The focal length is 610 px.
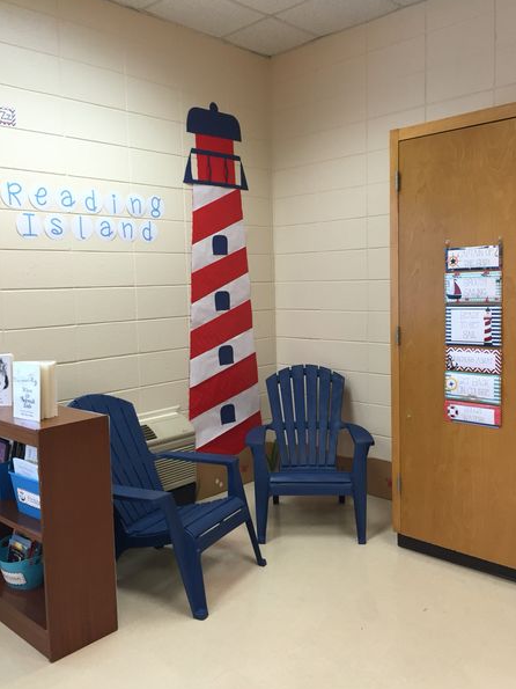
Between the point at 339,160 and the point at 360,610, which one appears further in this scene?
the point at 339,160

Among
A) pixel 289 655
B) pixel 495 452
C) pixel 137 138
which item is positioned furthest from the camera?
pixel 137 138

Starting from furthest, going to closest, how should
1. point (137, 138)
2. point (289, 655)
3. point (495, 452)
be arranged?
point (137, 138), point (495, 452), point (289, 655)

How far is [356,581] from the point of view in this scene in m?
3.01

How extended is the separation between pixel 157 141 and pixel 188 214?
476 mm

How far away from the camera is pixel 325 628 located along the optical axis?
263 cm

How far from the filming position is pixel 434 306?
3.07m

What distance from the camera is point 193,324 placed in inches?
157

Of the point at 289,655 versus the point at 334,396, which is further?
the point at 334,396

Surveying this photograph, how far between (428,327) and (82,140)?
2.11 m

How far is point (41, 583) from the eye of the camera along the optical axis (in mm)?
2807

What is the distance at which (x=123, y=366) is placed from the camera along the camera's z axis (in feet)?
11.9

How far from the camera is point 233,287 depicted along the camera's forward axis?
420cm

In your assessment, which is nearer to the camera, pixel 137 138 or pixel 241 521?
pixel 241 521

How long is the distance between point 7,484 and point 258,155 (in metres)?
2.77

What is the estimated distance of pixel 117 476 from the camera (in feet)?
10.3

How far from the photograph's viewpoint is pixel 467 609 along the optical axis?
274cm

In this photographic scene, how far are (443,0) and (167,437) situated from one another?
2.95m

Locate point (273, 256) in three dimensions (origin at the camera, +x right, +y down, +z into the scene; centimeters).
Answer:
(11, -65, 451)

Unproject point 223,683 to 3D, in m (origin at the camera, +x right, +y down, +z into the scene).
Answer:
(-0.13, 1.26, 2.30)

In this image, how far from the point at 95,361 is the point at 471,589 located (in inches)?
89.6

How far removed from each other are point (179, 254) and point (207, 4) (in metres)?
1.45

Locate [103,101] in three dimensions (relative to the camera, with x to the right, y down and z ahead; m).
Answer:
(-0.87, -1.37, 3.45)
